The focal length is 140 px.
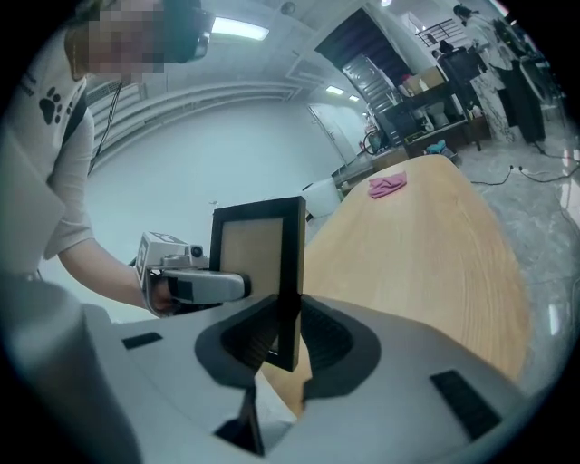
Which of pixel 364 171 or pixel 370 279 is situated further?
pixel 364 171

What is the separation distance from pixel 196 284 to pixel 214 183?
1.854 m

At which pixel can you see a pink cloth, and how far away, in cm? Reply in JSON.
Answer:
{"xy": [387, 186], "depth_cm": 43.4}

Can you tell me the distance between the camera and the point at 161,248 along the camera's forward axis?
0.471 ft

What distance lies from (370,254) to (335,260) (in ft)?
0.277

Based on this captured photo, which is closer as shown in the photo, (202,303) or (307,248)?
(202,303)

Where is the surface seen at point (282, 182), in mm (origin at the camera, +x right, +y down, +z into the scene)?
(-89, -823, 2157)

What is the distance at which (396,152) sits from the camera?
166.3cm

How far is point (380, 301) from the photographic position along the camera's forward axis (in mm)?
169

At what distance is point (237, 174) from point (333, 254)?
1.867m

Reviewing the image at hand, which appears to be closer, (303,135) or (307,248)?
(307,248)

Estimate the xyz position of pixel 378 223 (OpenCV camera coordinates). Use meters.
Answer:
(0.240, -0.026, 0.326)

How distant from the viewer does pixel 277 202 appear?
11.9 centimetres

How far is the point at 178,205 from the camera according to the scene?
1.357 meters

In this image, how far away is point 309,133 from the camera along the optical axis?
2.802 metres

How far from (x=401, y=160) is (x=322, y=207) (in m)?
1.547

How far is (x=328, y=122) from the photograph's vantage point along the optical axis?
336.9cm

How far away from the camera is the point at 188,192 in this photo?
1.426 meters
